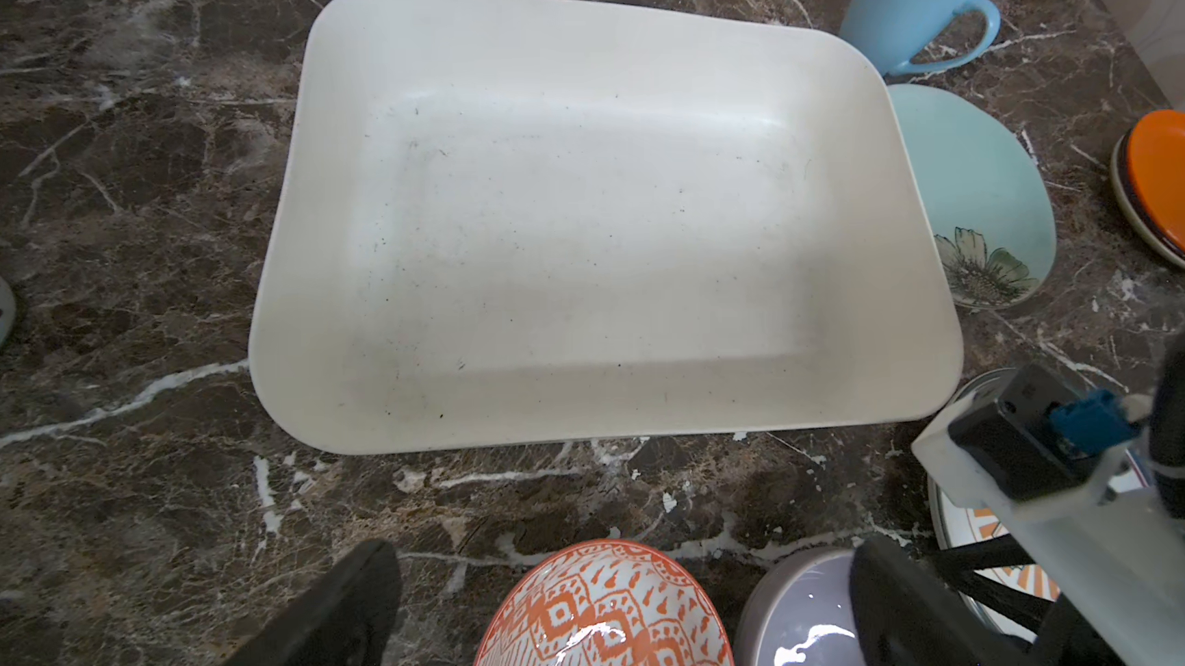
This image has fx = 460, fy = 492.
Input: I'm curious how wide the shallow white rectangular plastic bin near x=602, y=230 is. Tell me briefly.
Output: Something like 10.1 inches.
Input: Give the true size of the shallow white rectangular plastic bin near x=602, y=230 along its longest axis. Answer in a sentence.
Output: My estimate is 14.4 inches.
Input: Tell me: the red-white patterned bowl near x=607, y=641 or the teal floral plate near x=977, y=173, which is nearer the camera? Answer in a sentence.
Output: The red-white patterned bowl sits closer.
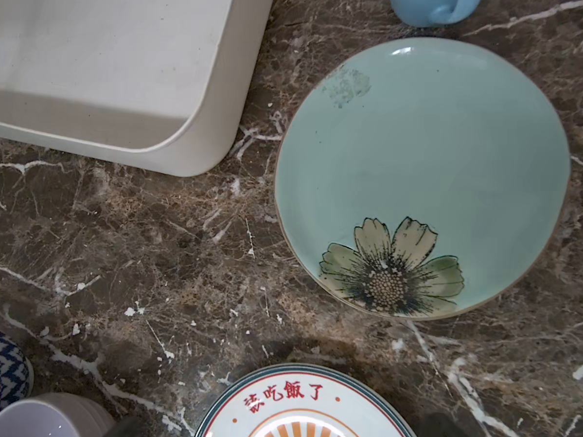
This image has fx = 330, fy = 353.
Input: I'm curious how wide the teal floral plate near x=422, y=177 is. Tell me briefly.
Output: Something like 7.7 inches.
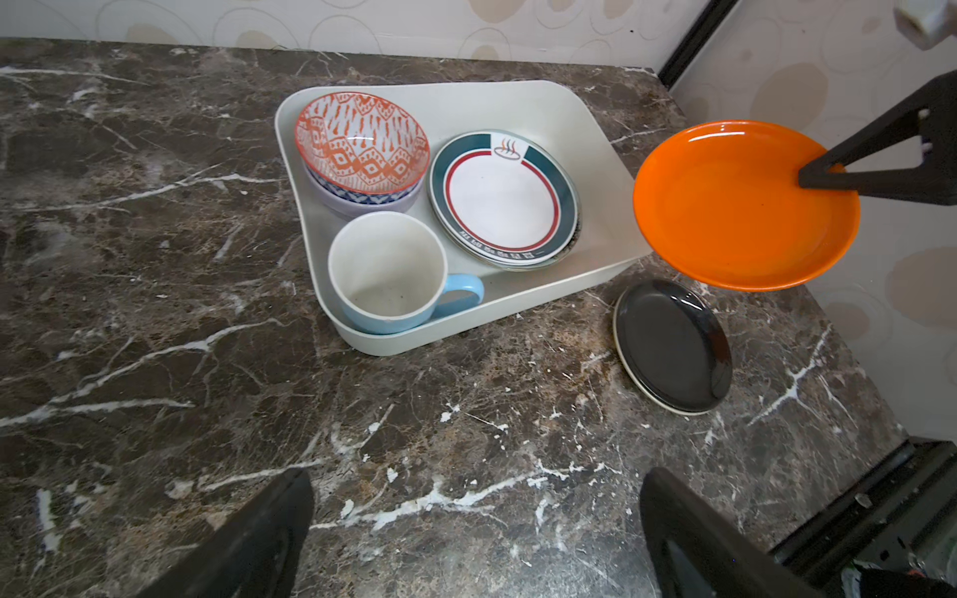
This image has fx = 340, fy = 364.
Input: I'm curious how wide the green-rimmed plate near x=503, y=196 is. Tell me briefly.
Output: Something like 7.2 inches.
